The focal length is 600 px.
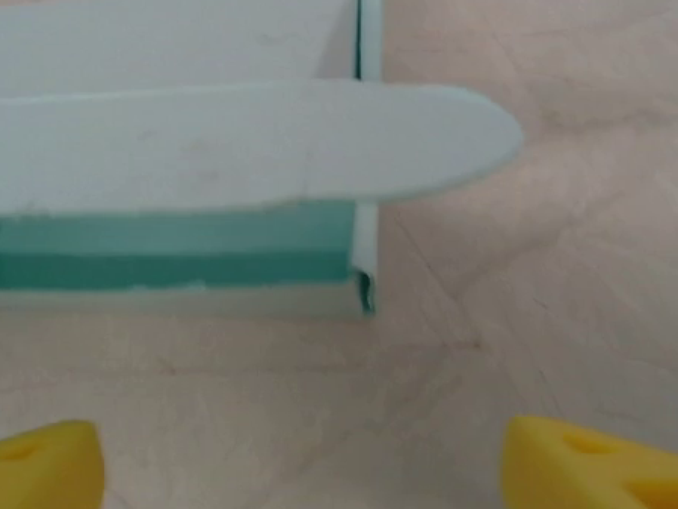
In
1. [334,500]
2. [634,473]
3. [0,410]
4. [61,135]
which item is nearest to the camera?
[634,473]

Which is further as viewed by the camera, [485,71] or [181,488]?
[485,71]

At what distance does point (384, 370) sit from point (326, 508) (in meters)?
0.04

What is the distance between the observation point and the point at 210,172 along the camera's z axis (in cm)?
8.4

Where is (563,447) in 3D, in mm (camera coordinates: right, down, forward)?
(29, 25, 81)

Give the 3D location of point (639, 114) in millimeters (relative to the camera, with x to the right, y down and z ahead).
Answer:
(100, -47, 204)

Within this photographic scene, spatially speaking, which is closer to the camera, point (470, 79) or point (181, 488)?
point (181, 488)

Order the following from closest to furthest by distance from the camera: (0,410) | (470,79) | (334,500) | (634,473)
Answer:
(634,473) < (334,500) < (0,410) < (470,79)

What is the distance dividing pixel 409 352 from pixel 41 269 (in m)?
0.13

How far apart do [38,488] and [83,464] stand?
0.01 m

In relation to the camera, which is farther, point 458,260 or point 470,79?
point 470,79

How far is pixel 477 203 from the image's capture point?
200 millimetres

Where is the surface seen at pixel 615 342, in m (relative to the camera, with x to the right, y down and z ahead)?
(0.080, 0.025, 0.180)

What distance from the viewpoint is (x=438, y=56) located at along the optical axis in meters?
0.22

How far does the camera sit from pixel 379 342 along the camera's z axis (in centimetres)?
18.7

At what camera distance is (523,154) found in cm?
20.4

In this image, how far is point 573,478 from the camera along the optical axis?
0.07 meters

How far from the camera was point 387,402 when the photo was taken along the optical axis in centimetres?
18.1

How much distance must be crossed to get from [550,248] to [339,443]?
0.09 m

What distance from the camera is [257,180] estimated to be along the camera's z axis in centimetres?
8.2

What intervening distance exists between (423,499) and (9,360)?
0.14 metres

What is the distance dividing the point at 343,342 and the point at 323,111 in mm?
106

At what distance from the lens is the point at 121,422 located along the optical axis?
0.19m
